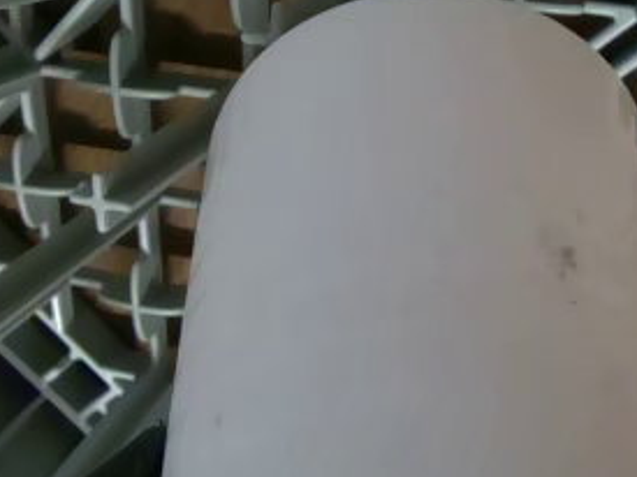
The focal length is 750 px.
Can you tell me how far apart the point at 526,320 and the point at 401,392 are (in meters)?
0.01

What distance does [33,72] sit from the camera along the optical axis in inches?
9.41

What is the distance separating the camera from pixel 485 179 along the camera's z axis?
81 millimetres

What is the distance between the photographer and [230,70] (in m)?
0.24

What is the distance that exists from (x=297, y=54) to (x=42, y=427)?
0.25 meters

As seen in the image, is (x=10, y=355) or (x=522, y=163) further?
(x=10, y=355)

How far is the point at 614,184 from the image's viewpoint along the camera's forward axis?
8.7 centimetres

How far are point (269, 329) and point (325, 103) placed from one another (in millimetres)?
28

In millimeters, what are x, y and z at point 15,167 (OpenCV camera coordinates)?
(-94, -23, 251)

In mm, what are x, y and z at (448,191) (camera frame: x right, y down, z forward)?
(14, -5, 80)

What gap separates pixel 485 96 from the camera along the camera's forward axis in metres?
0.09

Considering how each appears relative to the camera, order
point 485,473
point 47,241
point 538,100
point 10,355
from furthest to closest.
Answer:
point 10,355 → point 47,241 → point 538,100 → point 485,473

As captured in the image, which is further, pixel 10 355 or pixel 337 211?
pixel 10 355

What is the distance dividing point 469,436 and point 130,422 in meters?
0.21

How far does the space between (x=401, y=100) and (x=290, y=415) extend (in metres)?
0.04

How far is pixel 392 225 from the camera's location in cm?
7.9

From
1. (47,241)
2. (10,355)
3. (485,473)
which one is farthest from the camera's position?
(10,355)

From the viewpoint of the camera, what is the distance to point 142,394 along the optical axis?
0.27 m

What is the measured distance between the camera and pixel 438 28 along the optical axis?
0.09 metres

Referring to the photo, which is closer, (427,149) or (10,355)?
(427,149)

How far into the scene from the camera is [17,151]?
0.25 m

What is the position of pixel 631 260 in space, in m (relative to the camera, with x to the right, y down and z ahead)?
(0.036, 0.003, 0.083)
